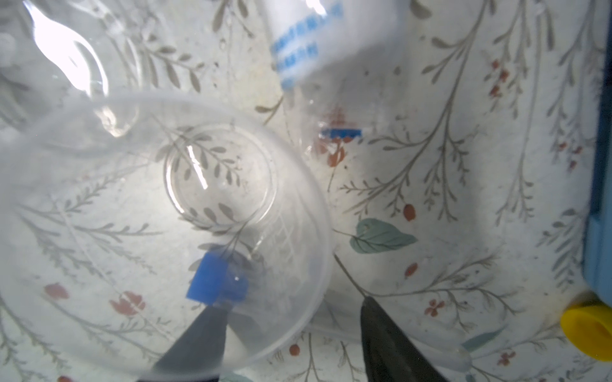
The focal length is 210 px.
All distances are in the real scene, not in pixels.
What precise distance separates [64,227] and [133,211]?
2.4 cm

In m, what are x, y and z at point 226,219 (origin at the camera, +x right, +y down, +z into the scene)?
(-0.027, 0.012, 0.084)

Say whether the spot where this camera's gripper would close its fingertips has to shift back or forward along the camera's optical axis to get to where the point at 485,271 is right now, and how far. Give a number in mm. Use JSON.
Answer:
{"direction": "forward", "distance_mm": 22}

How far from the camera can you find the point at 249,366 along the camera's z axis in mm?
110

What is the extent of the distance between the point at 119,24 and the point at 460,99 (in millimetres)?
117

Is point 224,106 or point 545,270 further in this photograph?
point 545,270

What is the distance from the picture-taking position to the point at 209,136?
0.073 meters

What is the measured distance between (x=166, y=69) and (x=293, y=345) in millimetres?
125

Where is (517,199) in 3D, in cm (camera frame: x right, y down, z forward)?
(10.8, 0.6, 10.4)

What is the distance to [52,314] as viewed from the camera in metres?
0.085

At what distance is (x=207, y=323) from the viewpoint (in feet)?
0.266

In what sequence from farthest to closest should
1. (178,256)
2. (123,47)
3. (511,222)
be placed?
(511,222)
(178,256)
(123,47)

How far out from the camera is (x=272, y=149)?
78mm

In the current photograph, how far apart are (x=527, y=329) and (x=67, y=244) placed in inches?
9.87

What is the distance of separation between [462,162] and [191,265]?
122 mm

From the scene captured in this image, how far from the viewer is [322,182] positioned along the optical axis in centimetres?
8.5

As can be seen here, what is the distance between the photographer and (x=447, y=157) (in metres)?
0.091

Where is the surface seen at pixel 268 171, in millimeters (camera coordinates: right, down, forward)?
(-10, -5, 80)

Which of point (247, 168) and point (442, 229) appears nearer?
point (247, 168)

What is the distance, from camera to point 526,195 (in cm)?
10.4

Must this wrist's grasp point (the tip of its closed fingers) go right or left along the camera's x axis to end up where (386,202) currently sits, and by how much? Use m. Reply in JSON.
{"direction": "right", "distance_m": 0.041}

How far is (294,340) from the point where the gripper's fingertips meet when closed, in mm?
28

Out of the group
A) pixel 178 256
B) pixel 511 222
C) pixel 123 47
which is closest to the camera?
pixel 123 47

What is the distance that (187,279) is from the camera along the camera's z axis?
3.51 inches

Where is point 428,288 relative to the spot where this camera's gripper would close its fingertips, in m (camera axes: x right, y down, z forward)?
(0.072, 0.000, 0.019)

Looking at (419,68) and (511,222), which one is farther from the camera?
(511,222)

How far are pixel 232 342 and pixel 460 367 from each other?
0.495ft
